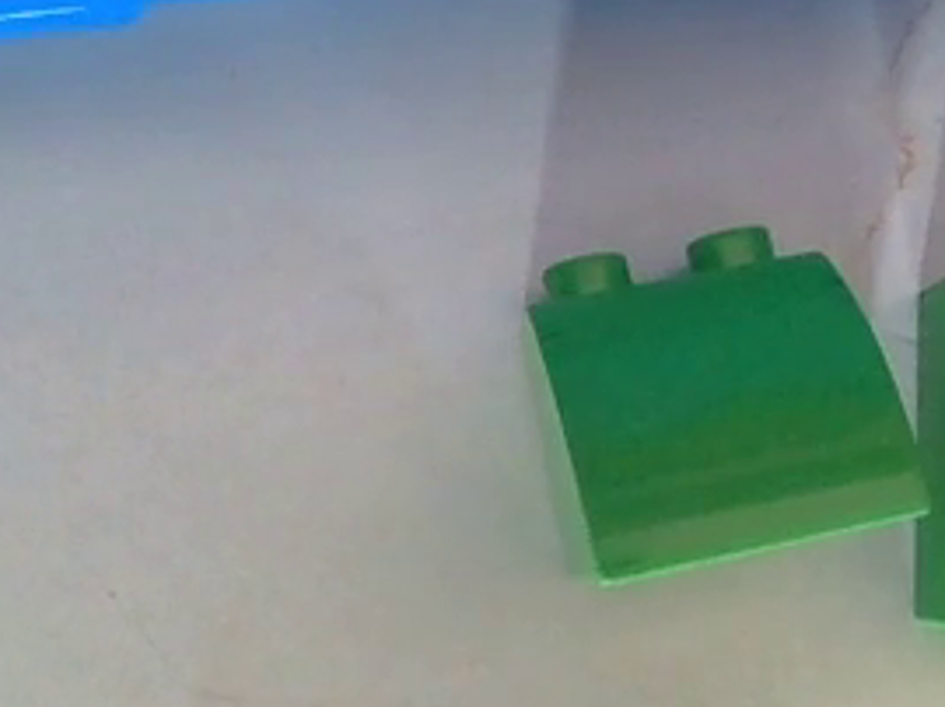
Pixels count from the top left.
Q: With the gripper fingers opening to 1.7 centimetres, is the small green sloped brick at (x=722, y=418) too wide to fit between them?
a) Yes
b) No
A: a
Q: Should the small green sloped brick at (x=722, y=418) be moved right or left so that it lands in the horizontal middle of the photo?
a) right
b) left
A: b
